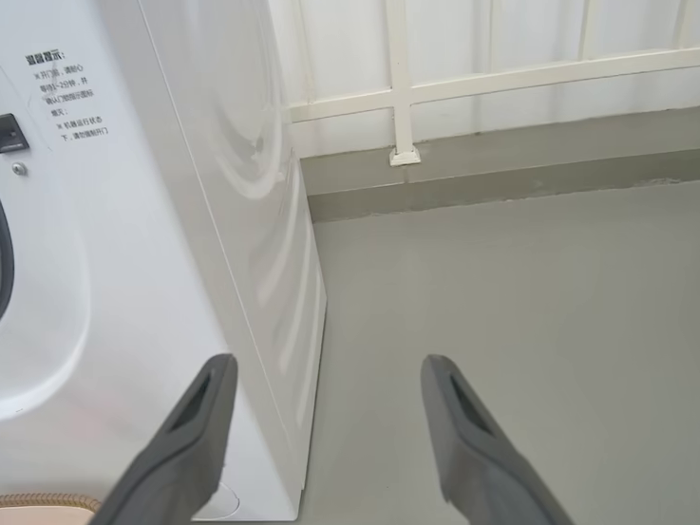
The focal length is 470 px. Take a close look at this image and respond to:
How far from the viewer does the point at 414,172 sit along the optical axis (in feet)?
3.649

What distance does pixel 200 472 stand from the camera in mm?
76

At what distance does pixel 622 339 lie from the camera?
2.267 ft

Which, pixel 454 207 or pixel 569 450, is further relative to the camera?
pixel 454 207

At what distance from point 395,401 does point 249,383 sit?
313 millimetres

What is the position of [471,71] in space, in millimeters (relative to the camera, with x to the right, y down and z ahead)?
(267, -421, 1081)

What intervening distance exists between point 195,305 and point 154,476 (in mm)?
272

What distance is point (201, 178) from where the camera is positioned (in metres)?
0.333

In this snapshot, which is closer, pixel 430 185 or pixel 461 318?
pixel 461 318

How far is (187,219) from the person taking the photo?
30.4 cm

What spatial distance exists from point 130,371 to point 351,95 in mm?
858

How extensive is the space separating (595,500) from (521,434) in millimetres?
104

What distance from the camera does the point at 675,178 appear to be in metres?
1.034

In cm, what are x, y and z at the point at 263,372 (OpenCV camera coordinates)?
(-8.2, 10.5, 43.1)

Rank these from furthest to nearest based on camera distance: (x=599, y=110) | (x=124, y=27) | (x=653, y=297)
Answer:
(x=599, y=110) > (x=653, y=297) > (x=124, y=27)

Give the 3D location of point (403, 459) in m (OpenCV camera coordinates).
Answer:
(0.066, 0.247, 0.571)

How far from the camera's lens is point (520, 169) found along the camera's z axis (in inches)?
41.31

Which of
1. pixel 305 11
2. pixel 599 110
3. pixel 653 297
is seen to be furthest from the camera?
pixel 599 110

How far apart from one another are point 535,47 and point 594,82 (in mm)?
221

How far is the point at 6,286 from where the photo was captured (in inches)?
13.63

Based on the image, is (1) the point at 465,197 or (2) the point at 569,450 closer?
(2) the point at 569,450

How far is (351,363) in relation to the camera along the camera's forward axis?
2.380 ft

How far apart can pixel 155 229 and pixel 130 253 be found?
0.093ft
